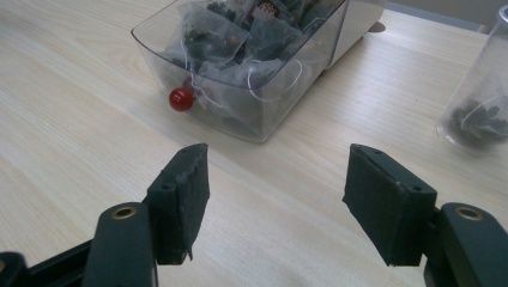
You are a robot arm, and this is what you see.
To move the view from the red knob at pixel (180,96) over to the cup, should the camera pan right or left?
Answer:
right
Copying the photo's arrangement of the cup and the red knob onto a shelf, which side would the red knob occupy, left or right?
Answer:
left
